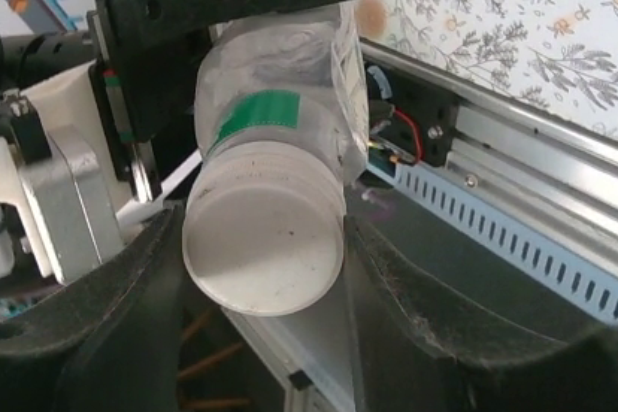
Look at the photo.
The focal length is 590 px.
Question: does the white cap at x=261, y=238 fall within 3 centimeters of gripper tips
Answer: Yes.

